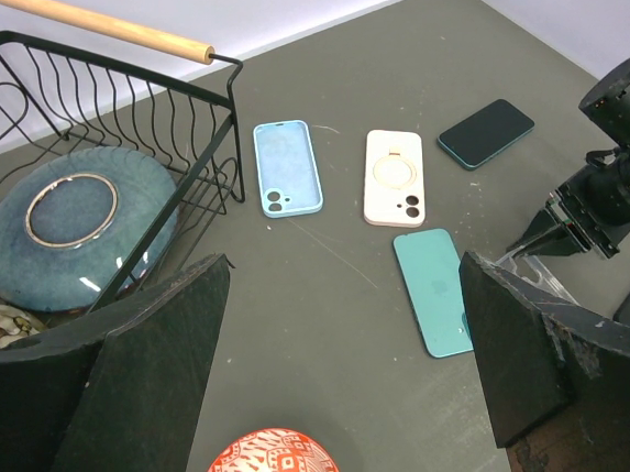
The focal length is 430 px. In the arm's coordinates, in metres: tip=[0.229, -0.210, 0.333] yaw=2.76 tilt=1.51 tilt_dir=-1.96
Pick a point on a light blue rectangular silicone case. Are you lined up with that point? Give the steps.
Light blue rectangular silicone case: pixel (286, 164)
Where the gripper would land if lowered straight down: (333, 428)
Offset right in the image ≈ -0.069 m
Offset up in the image ≈ 0.316 m
Image right, in the arm's axes = (cos(yaw), sin(yaw)) = (cos(2.76), sin(2.76)) = (-0.928, 0.372)
Image up, in the arm's axes = (-sin(yaw), cos(yaw)) = (-0.372, -0.928)
Move = offset right × image right + offset up × image up = -0.069 × (-0.928, 0.372) + 0.316 × (-0.372, -0.928) = (-0.054, -0.319) m
New position = tip + move = (0.229, -0.210) + (-0.054, -0.319) = (0.175, -0.529) m
Distance to move = √((-0.054)² + (-0.319)²) = 0.324 m
Lined up (within 0.02 m)? 0.324 ≥ 0.02, so no
